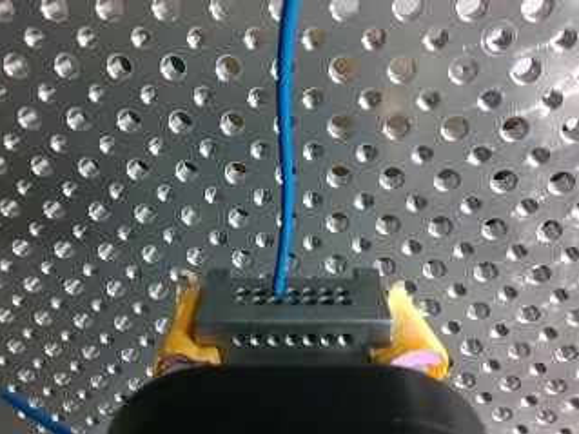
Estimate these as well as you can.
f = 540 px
(1) depth of the surface at (365, 256)
In m, please.
Solution: The depth is 0.227 m.
(2) The surface at (496, 249) is how far from the surface at (525, 29) (m)?
Solution: I'd say 0.083 m.
(3) Which is closer to the camera if you compare the surface at (525, 29) and the surface at (496, 249)?
Solution: The surface at (525, 29).
(4) The surface at (215, 64) to the surface at (365, 256), how far (m)?
Solution: I'd say 0.097 m.
(5) Tell me: the surface at (547, 77) or the surface at (411, 296), which is nearer the camera?
Solution: The surface at (547, 77), it seems.
(6) what depth is the surface at (559, 173) at
In m, please.
Solution: Approximately 0.203 m.
